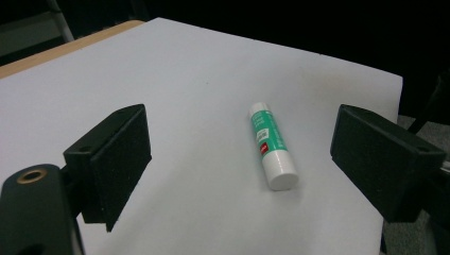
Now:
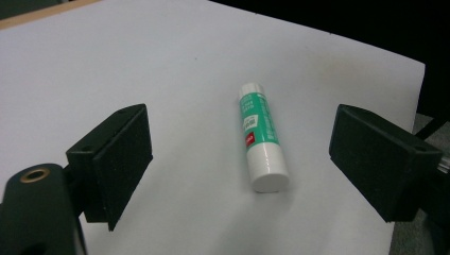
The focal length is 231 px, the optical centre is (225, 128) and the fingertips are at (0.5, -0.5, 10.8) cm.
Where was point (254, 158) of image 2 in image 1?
[269, 163]
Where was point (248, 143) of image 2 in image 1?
[263, 152]
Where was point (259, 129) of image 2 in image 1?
[270, 139]
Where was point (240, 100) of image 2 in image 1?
[251, 117]
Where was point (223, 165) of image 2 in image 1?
[243, 170]
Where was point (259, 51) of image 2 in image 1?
[261, 74]
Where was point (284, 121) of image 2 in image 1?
[289, 132]
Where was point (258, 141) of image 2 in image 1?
[271, 149]
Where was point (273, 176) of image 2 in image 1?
[286, 176]
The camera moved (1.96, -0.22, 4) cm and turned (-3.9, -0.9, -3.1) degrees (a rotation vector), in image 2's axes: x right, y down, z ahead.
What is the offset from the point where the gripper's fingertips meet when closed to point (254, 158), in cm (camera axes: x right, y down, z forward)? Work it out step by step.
In image 1: (269, 163)
Lens distortion: small
With the camera's turn undone = (269, 163) rotated by (3.9, 0.9, 3.1) degrees = (271, 150)
Disparity in x = 271 - 254 = 17 px
Pixels from centre = 271 - 225 = 46 px
Depth = (focal length × move right - pixels from centre × move ahead) / disparity = (231 × 1.96 - 46 × 4) / 17 = (452.76 - 184) / 17 = 268.76 / 17 = 15.8 cm
Right of the camera = (x - centre x) × depth / focal length = (254 - 225) × 15.8 / 231 = 2.0 cm
Down from the camera = (y - centre y) × depth / focal length = (158 - 128) × 15.8 / 231 = 2.1 cm
From the fingertips = (right, down, depth) - fingertips = (2.0, 2.1, 15.8) - (0.5, -0.5, 10.8) = (1.5, 2.6, 5.0) cm
Would the fingertips close on that exact spot? no
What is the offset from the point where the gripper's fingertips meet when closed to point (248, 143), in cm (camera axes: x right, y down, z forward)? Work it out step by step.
In image 1: (263, 152)
Lens distortion: small
With the camera's turn undone = (263, 152) rotated by (3.9, 0.9, 3.1) degrees = (266, 138)
Disparity in x = 266 - 248 = 18 px
Pixels from centre = 266 - 225 = 41 px
Depth = (focal length × move right - pixels from centre × move ahead) / disparity = (231 × 1.96 - 41 × 4) / 18 = (452.76 - 164) / 18 = 288.76 / 18 = 16.0 cm
Right of the camera = (x - centre x) × depth / focal length = (248 - 225) × 16.0 / 231 = 1.6 cm
Down from the camera = (y - centre y) × depth / focal length = (143 - 128) × 16.0 / 231 = 1.0 cm
From the fingertips = (right, down, depth) - fingertips = (1.6, 1.0, 16.0) - (0.5, -0.5, 10.8) = (1.1, 1.5, 5.2) cm
Would the fingertips close on that exact spot? no
